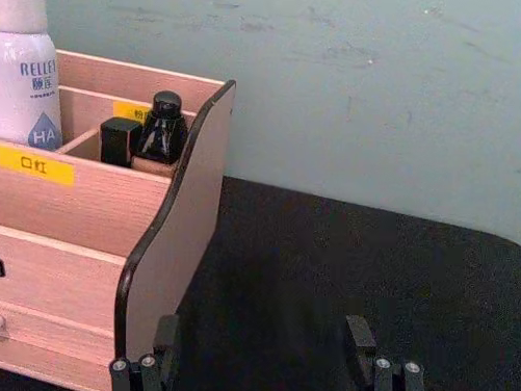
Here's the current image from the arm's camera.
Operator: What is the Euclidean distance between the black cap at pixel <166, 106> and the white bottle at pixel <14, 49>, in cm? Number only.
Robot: 9.0
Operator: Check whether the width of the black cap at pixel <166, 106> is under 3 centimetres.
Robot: yes
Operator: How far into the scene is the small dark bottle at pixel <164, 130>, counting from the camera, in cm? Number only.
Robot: 24.0
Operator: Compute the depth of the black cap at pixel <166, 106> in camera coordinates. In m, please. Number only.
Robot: 0.236
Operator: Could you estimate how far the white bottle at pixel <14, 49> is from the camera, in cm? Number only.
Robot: 22.7
